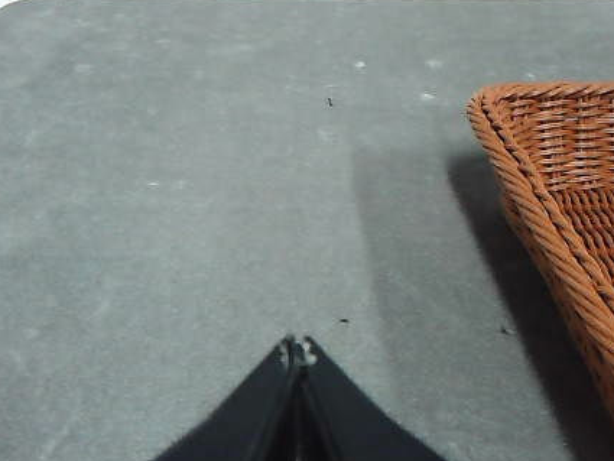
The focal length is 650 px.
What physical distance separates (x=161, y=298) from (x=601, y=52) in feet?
1.567

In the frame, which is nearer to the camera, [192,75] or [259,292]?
[259,292]

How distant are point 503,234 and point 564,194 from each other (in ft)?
0.163

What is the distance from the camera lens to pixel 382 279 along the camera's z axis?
1.073ft

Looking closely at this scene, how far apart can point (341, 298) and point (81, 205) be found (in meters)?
0.163

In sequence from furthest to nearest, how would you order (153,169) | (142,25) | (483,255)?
(142,25) → (153,169) → (483,255)

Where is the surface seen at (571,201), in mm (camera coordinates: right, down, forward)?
(148, -16, 372)

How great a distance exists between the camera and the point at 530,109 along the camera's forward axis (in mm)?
372

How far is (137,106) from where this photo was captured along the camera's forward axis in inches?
18.96

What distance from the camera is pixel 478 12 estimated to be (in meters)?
0.690

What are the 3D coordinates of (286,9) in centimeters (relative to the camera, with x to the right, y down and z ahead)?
(-2.1, -23.2, 68.8)

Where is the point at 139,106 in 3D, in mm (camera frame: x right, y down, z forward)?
(-124, -92, 482)

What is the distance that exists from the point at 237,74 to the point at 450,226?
252mm

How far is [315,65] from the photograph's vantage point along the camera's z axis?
556 millimetres

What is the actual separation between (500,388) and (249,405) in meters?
0.198

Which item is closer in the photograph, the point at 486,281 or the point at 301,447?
the point at 301,447

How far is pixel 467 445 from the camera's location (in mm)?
248

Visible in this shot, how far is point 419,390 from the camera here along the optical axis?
0.270 meters

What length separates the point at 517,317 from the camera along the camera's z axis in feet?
1.008

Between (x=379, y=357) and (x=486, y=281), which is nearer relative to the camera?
(x=379, y=357)

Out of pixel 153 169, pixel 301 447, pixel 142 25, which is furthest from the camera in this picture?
pixel 142 25

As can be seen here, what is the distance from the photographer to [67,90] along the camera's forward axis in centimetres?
50.1

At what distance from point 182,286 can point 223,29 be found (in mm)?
386
